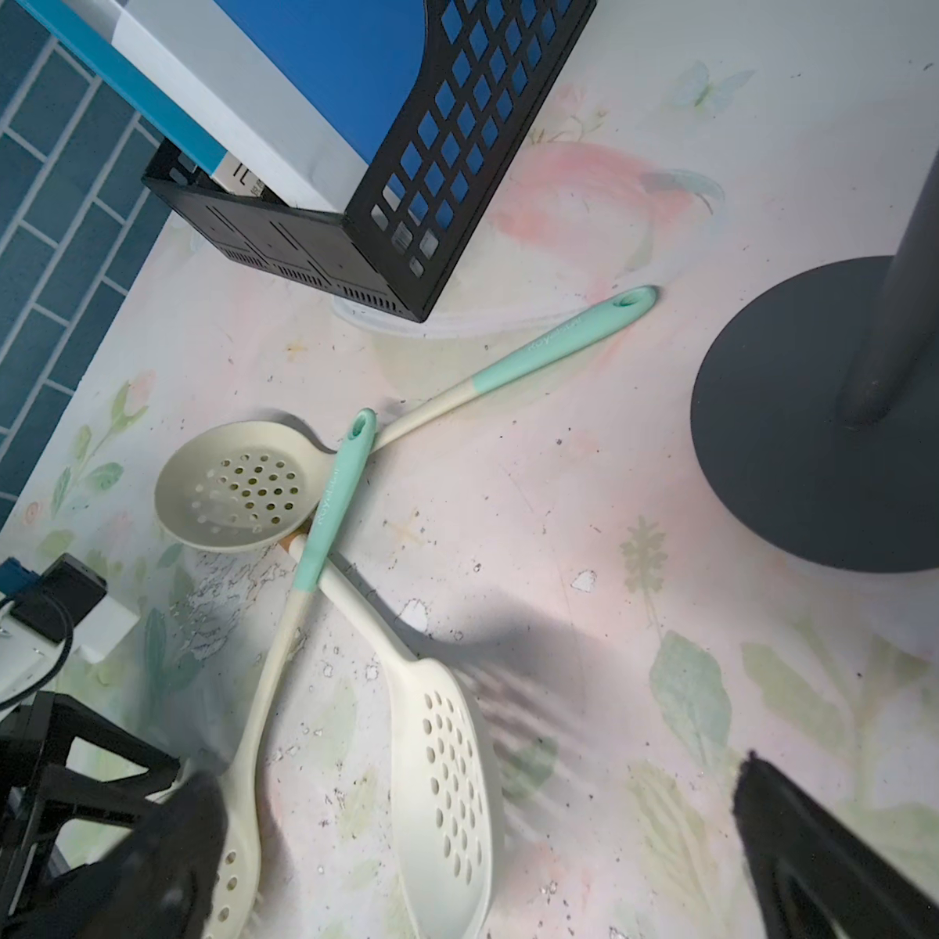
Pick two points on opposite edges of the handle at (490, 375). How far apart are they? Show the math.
Real span: about 18.0 cm
Edge pixels: (382, 430), (658, 292)
Apparent span = sqrt((658 - 382)^2 + (430 - 292)^2) = 309 px
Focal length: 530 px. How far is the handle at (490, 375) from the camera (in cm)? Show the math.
Distance = focal length * real span / apparent span = 530 * 18.0 / 309 = 30.9 cm
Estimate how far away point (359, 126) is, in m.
0.313
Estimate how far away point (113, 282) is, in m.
0.608
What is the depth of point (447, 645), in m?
0.288
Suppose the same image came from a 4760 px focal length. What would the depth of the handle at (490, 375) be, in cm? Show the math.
Distance = focal length * real span / apparent span = 4760 * 18.0 / 309 = 277.3 cm
